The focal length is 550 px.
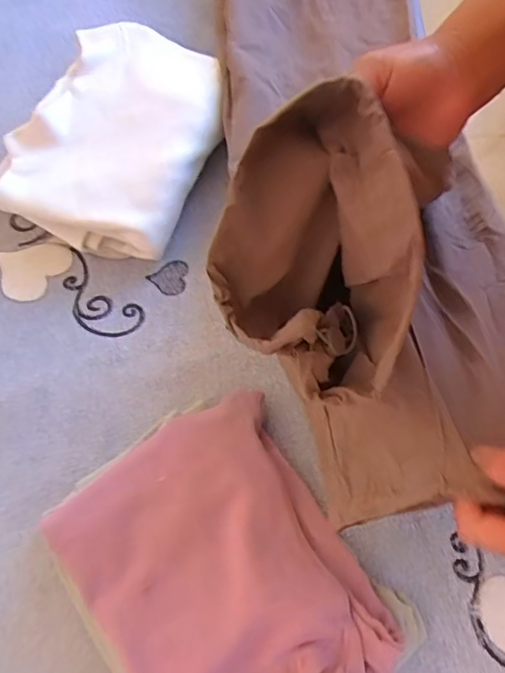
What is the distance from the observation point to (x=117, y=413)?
0.564 metres

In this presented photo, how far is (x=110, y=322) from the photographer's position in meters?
0.606

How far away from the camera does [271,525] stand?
1.488 ft

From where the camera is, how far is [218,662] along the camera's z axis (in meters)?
0.411

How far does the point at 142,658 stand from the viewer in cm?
41.8

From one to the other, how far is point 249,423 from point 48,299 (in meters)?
0.283

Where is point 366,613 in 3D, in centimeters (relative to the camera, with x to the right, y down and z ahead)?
(9.0, 21.9, 43.0)

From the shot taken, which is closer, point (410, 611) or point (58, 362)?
point (410, 611)

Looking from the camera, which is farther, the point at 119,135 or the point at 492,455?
the point at 119,135

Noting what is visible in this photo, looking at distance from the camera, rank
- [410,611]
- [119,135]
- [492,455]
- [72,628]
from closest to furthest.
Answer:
1. [492,455]
2. [410,611]
3. [72,628]
4. [119,135]

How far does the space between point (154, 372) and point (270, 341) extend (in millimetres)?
291

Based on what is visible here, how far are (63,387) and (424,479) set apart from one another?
15.14 inches

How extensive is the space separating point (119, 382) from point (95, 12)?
0.572 metres

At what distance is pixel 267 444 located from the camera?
1.701 ft

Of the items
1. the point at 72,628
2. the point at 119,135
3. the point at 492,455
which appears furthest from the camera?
the point at 119,135

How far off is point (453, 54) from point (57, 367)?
46.4 centimetres

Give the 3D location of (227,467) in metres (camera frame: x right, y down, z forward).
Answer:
(-0.021, 0.113, 0.476)

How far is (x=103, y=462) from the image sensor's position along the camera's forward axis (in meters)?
0.548

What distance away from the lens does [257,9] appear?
26.53 inches

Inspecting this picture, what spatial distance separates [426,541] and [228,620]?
19.1cm

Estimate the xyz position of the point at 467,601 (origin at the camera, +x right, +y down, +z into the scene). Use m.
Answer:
(0.187, 0.230, 0.468)

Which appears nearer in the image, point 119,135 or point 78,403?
point 78,403

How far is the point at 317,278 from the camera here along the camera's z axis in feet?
1.203
